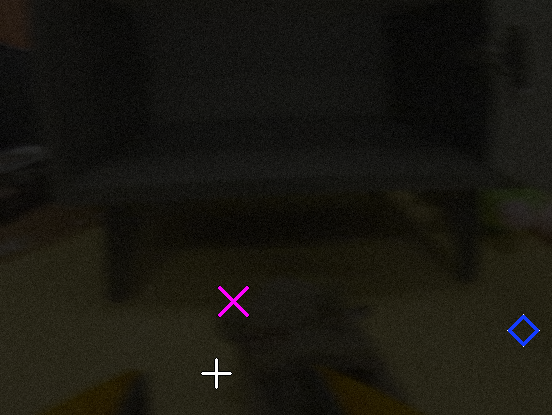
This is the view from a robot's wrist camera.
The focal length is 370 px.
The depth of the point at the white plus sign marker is 0.24 m.
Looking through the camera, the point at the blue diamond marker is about 0.25 m away.
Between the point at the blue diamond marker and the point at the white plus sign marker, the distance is 0.27 m.
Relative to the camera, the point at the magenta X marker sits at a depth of 0.32 m.
